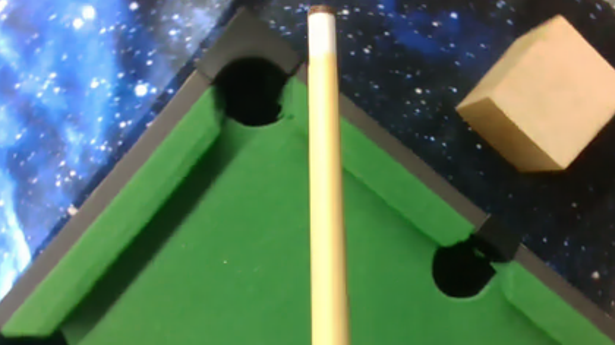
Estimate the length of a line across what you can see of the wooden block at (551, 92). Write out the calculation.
Actual size ≈ 7.6 cm
Opposite edges: (498, 150), (592, 49)
Size in pixels = √((592 - 498)² + (150 - 49)²) = 138 px
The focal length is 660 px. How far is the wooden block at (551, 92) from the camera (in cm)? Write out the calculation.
Depth = focal length × actual size / size in pixels = 660 × 7.6 / 138 = 36.3 cm
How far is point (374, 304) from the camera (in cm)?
35.5
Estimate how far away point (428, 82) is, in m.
0.41
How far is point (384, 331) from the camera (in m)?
0.36
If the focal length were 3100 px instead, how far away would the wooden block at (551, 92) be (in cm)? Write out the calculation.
Depth = focal length × actual size / size in pixels = 3100 × 7.6 / 138 = 170.7 cm
